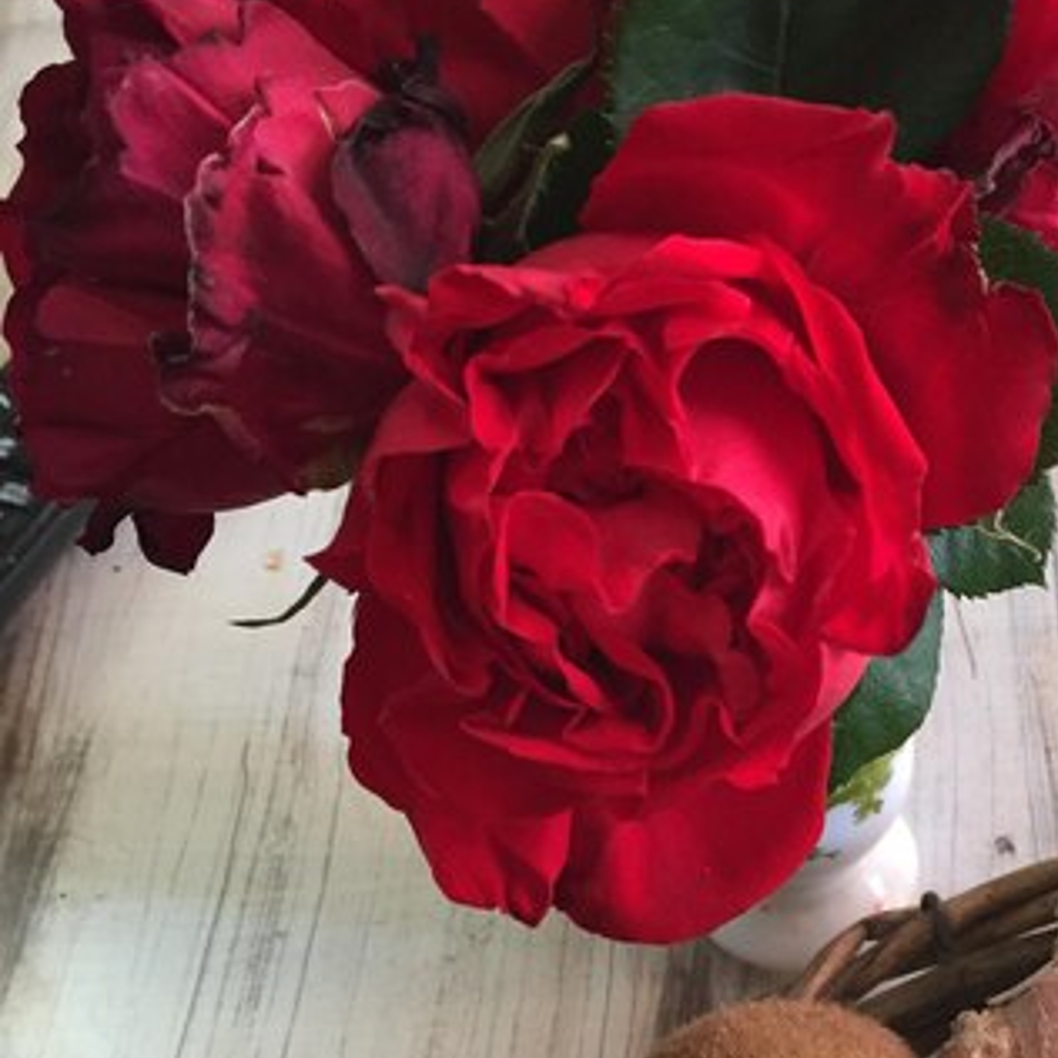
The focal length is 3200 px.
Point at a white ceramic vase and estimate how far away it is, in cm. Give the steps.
Position in the image: (835, 875)
Opposite edges: (751, 965), (912, 748)
Apparent span = sqrt((912 - 751)^2 + (965 - 748)^2) = 270 px
Actual span: about 4.5 cm
Distance = focal length * actual span / apparent span = 3200 * 4.5 / 270 = 53.3 cm
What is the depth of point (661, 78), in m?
0.388
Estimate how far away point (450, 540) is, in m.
0.372
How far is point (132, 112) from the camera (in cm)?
36.8
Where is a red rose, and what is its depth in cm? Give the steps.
Position in the image: (674, 513)
Opposite edges: (460, 895), (882, 118)
Apparent span = sqrt((882 - 460)^2 + (895 - 118)^2) = 884 px
Actual span: about 10.3 cm
Distance = focal length * actual span / apparent span = 3200 * 10.3 / 884 = 37.3 cm
